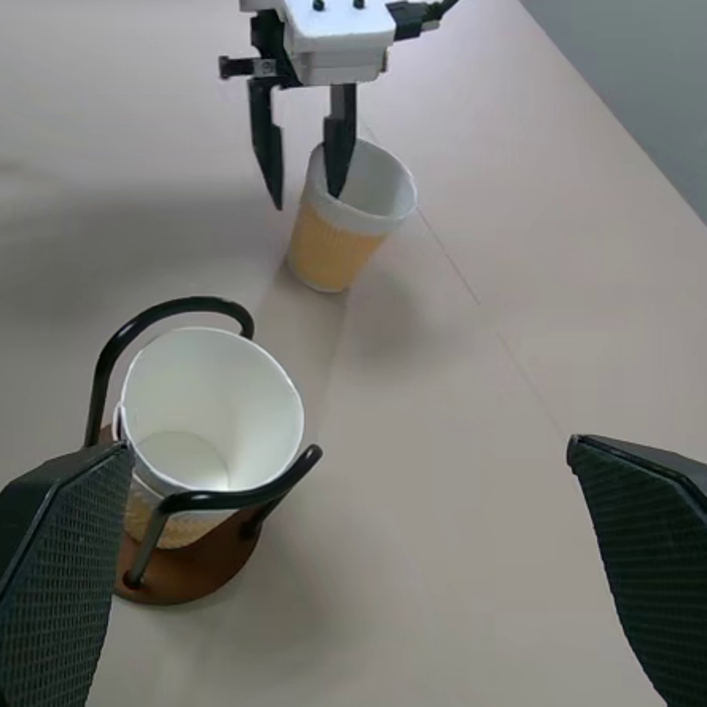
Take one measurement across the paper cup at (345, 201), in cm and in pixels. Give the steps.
Actual span ≈ 10.0 cm
Endpoints: (289, 266), (387, 153)
Apparent span = sqrt((387 - 289)^2 + (266 - 153)^2) = 150 px
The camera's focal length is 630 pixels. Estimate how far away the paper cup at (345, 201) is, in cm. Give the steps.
Depth = focal length * actual span / apparent span = 630 * 10.0 / 150 = 42.0 cm
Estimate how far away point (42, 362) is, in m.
0.357
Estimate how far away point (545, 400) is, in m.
0.487
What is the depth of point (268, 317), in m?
0.424
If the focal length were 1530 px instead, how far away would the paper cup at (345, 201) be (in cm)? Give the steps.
Depth = focal length * actual span / apparent span = 1530 * 10.0 / 150 = 102.0 cm
